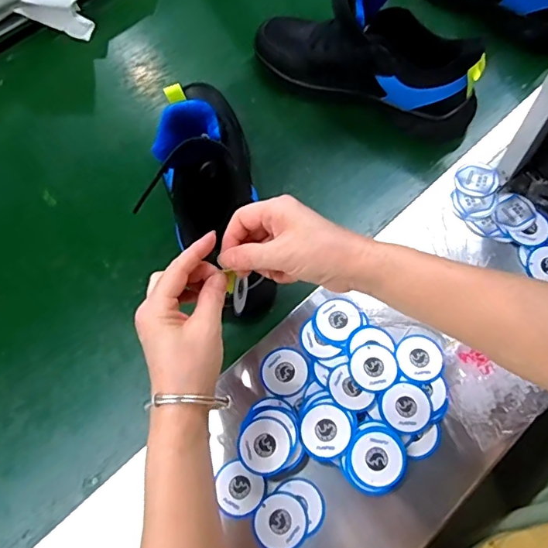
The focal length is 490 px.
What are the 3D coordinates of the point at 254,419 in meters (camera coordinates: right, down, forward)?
(-0.017, 0.132, 0.454)

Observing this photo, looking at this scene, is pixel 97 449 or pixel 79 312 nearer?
pixel 97 449

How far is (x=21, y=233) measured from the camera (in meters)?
0.60

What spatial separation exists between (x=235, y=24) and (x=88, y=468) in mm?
593

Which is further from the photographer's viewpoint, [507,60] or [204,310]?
[507,60]

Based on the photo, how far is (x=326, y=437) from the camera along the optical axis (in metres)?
0.44

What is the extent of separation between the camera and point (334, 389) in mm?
460

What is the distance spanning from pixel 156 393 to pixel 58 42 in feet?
1.87

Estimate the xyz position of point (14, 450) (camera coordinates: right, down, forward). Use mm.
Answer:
(-258, 176, 517)

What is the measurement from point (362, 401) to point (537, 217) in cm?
27.9

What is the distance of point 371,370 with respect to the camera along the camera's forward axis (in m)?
0.47

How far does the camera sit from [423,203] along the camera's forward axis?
21.88 inches

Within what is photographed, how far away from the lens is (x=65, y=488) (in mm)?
495

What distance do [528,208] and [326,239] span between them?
0.29 meters

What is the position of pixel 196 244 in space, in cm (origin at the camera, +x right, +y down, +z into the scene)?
(-6.0, -2.3, 39.2)

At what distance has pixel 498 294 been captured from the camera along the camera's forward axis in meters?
0.34

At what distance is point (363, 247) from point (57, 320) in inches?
14.51

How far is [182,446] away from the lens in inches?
13.81

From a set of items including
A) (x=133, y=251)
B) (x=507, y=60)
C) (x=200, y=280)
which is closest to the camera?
(x=200, y=280)

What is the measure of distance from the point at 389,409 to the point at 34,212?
0.47 metres

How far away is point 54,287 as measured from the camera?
58.1 cm

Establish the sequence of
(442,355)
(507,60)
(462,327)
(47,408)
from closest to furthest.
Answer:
(462,327) < (442,355) < (47,408) < (507,60)

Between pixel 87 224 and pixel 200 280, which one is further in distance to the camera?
pixel 87 224
